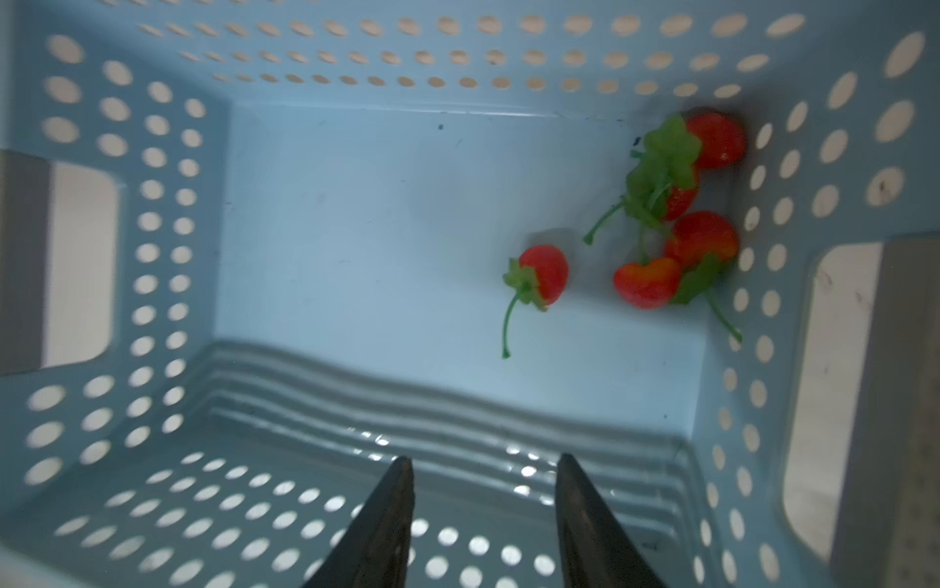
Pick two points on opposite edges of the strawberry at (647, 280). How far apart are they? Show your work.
Real size ≈ 1.9 cm
Edge pixels: (645, 265), (653, 308)
Size in the image = sqrt((653 - 645)^2 + (308 - 265)^2) = 44 px
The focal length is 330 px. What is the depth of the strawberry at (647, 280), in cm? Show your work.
Distance from the camera = focal length * real size / size in the image = 330 * 1.9 / 44 = 14.2 cm
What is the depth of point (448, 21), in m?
0.118
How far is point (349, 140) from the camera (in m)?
0.186
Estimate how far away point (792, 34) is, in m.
0.102
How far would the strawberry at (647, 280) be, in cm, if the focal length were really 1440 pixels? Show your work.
Distance from the camera = focal length * real size / size in the image = 1440 * 1.9 / 44 = 62.2 cm
